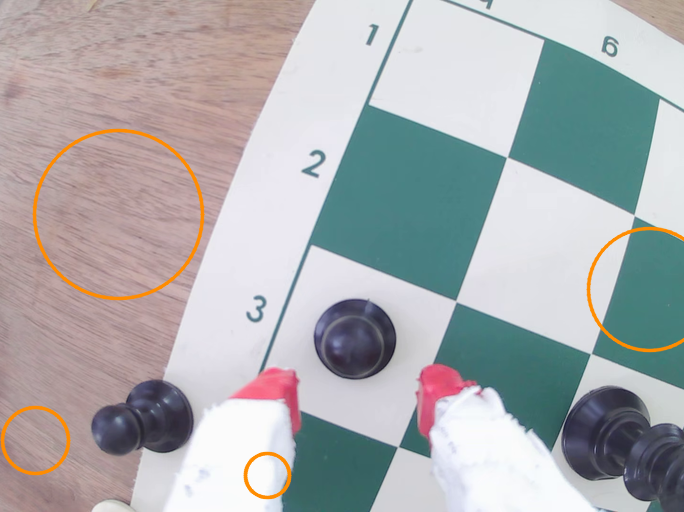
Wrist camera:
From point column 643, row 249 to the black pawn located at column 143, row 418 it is 130 millimetres.
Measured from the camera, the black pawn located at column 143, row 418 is 124 millimetres away.
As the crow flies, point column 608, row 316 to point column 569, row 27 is 79 millimetres.
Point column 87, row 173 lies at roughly 146 millimetres from the camera.
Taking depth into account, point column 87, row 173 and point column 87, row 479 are 86 millimetres apart.
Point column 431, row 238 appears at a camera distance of 138 millimetres.
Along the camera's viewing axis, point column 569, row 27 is 140 millimetres out.
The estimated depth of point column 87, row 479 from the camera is 139 millimetres.
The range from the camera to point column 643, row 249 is 134 millimetres.
